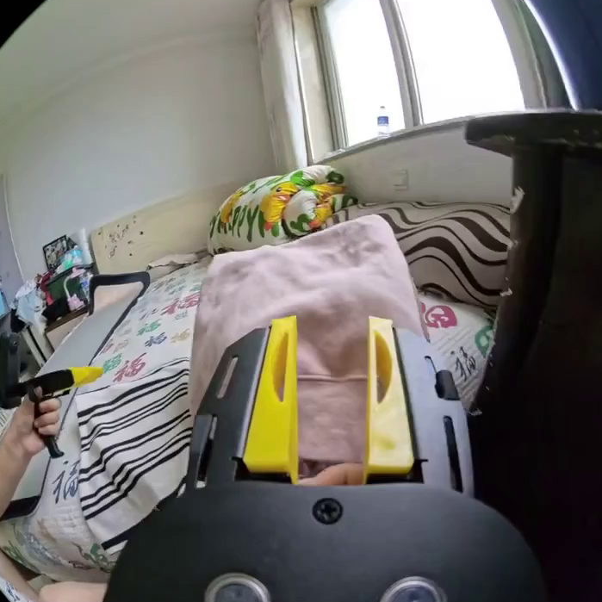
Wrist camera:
In this image, the depth of point [242, 133] is roughly 2.2 metres.
Point [297, 261] appears at a camera distance of 0.4 metres.
Point [218, 235] appears at a camera distance of 1.8 metres.
